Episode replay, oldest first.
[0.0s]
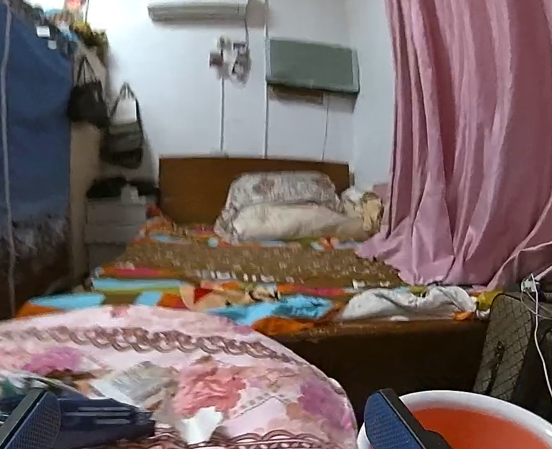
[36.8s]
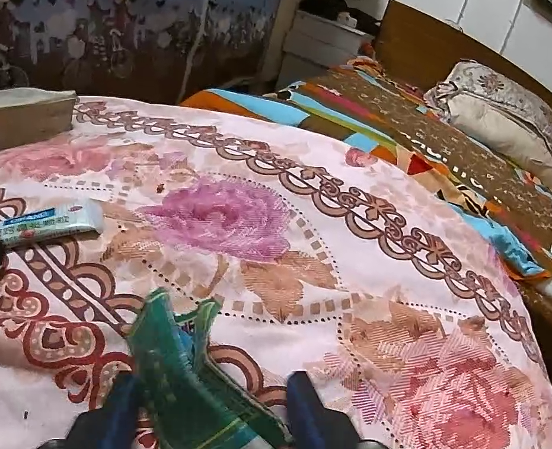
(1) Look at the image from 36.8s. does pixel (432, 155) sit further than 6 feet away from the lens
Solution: No
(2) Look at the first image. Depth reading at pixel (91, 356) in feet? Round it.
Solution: Along the camera's viewing axis, pixel (91, 356) is 1 foot out.
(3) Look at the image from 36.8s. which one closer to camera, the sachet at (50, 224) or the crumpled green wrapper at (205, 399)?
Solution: Between the sachet at (50, 224) and the crumpled green wrapper at (205, 399), the one that comes first in depth is the crumpled green wrapper.
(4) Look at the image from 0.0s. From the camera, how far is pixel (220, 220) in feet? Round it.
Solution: In camera coordinates, pixel (220, 220) has a depth of 8 feet.
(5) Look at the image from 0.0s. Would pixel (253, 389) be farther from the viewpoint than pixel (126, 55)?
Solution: No
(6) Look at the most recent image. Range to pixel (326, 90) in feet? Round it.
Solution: In camera coordinates, pixel (326, 90) has a depth of 3 feet.
